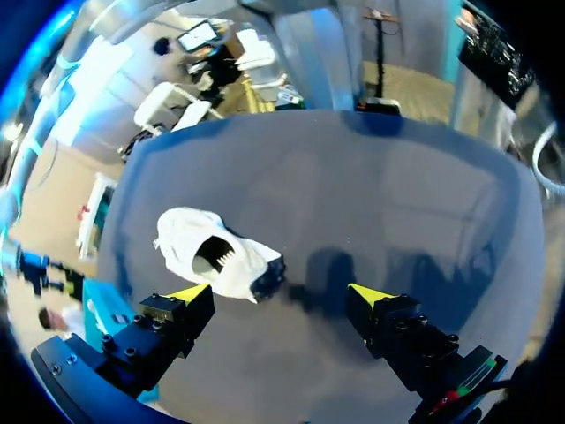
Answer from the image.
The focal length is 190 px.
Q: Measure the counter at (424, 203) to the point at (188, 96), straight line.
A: around 178.9 centimetres
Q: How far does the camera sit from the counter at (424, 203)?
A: around 24.7 centimetres
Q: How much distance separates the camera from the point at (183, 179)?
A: around 44.9 centimetres
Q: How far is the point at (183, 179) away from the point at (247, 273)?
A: around 36.2 centimetres
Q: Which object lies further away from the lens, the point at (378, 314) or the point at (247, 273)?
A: the point at (247, 273)
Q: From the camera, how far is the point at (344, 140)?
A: around 32.8 centimetres
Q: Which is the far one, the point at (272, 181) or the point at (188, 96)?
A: the point at (188, 96)
